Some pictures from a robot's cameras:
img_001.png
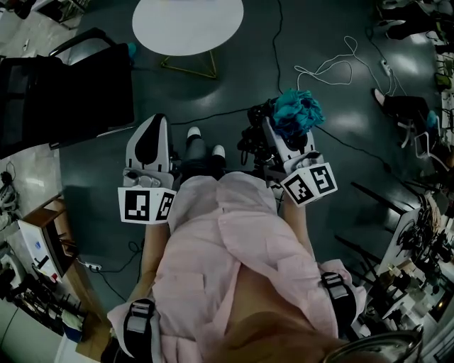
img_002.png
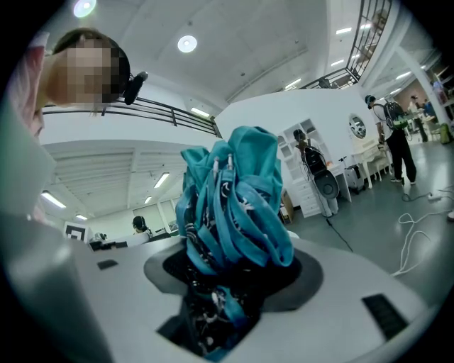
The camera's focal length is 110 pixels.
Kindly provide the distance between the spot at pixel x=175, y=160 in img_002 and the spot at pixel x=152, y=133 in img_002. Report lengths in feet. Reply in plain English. The segment joining the spot at pixel x=175, y=160 in img_002 and the spot at pixel x=152, y=133 in img_002 has a length of 4.6 ft.
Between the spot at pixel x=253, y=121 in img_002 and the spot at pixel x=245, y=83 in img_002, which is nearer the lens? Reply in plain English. Comparing how far the spot at pixel x=245, y=83 in img_002 and the spot at pixel x=253, y=121 in img_002 are from the camera, the nearer is the spot at pixel x=253, y=121 in img_002.
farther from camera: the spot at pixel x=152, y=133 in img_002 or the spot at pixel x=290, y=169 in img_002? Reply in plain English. Of the spot at pixel x=152, y=133 in img_002 and the spot at pixel x=290, y=169 in img_002, the more remote from the camera is the spot at pixel x=290, y=169 in img_002.
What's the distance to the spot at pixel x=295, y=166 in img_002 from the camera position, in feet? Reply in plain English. The range from the camera to the spot at pixel x=295, y=166 in img_002 is 6.9 ft.
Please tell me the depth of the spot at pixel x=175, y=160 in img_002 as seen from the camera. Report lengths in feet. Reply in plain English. The camera is separated from the spot at pixel x=175, y=160 in img_002 by 9.4 ft.
